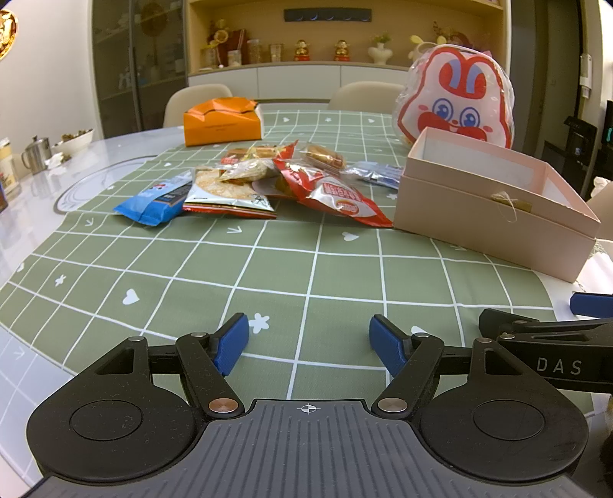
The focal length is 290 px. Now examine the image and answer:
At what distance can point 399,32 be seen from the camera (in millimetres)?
1174

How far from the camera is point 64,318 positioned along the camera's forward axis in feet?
0.518

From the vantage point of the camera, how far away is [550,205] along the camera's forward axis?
0.171 metres

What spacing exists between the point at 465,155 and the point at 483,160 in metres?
0.029

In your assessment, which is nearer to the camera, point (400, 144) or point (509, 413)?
point (509, 413)

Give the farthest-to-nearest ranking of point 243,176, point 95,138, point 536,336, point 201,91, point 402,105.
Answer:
point 95,138 → point 201,91 → point 402,105 → point 243,176 → point 536,336

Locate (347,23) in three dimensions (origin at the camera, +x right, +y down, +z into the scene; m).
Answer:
(0.225, -1.277, 1.211)

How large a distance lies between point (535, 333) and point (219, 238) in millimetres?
234

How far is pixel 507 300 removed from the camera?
17.5 cm

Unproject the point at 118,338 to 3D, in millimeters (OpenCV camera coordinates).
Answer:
(-123, 56, 151)

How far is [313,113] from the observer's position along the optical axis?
0.636 meters

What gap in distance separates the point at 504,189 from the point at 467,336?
12.4cm

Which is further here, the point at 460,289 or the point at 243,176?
the point at 243,176

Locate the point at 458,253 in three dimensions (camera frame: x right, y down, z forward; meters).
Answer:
(0.128, 0.000, 0.221)

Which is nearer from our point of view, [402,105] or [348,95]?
[402,105]

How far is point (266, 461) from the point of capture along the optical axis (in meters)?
0.043

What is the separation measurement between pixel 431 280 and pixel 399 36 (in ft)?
5.322

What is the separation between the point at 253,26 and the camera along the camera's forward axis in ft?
4.205

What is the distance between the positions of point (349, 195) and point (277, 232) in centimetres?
7.7

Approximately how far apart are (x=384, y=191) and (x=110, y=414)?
1.076 feet

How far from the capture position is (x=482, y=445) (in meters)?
0.041

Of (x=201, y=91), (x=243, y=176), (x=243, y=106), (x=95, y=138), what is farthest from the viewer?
(x=95, y=138)

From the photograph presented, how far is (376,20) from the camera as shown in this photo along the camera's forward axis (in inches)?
45.80
